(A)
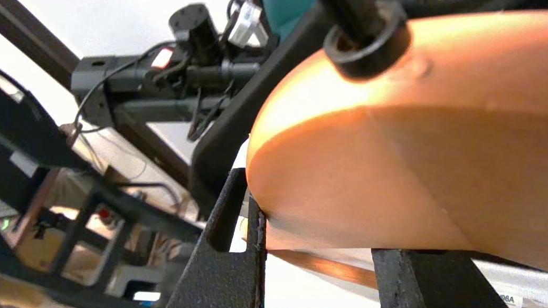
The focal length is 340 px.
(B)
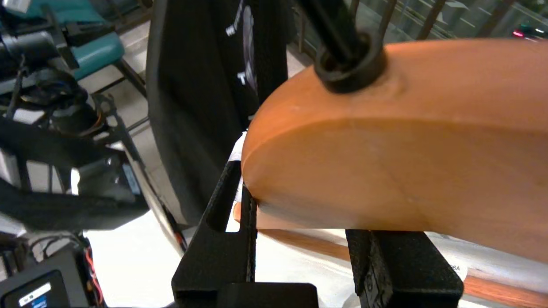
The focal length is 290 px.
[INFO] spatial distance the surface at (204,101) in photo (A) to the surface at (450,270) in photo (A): 0.44 m
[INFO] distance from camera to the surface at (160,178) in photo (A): 1.65 m
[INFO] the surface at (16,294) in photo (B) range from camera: 0.42 m
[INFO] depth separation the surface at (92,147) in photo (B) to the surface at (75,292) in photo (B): 0.12 m
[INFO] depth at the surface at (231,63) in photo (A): 0.45 m
